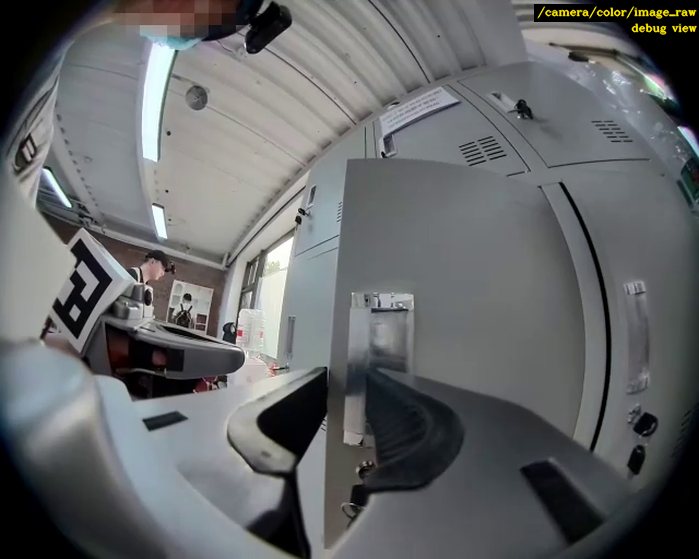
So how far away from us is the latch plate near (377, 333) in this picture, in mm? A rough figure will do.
106 millimeters

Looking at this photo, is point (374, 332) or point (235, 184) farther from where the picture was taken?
Point (235, 184)

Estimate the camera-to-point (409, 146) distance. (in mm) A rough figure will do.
282 millimeters

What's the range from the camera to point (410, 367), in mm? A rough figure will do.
100 millimeters

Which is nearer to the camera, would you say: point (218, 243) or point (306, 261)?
Point (306, 261)

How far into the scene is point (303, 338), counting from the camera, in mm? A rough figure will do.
351 millimeters

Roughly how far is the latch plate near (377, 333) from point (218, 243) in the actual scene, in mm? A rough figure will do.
4336 millimeters

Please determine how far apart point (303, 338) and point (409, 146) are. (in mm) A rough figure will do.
482 millimeters

